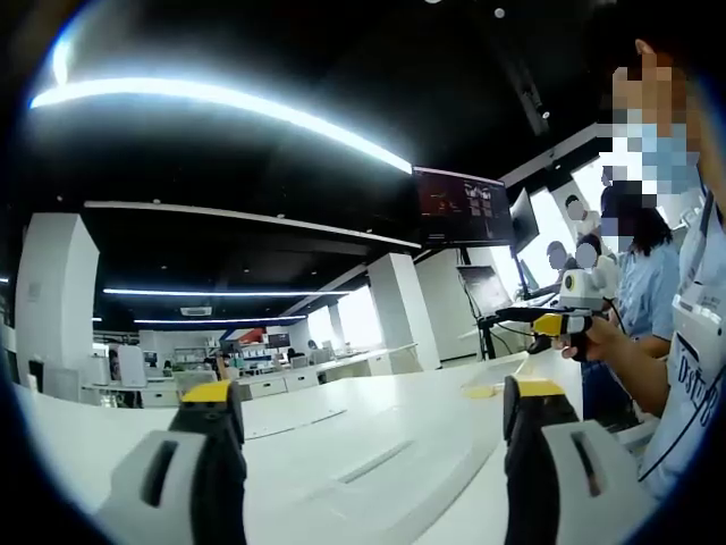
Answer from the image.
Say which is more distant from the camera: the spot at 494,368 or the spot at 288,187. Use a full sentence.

Of the pair the spot at 494,368 and the spot at 288,187, the one farther out is the spot at 288,187.

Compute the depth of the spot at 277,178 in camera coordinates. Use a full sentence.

The spot at 277,178 lies at roughly 2.58m from the camera.

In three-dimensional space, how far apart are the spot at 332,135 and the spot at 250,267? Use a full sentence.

Measured point to point, the spot at 332,135 and the spot at 250,267 are 3.34m apart.

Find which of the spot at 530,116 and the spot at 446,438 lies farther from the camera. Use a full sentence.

In terms of distance to the camera, between the spot at 530,116 and the spot at 446,438 the larger belongs to the spot at 530,116.

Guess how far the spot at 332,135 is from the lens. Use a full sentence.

Measured from the camera, the spot at 332,135 is 1.80m away.

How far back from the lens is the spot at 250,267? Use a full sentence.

The z-distance from the camera to the spot at 250,267 is 4.26m.

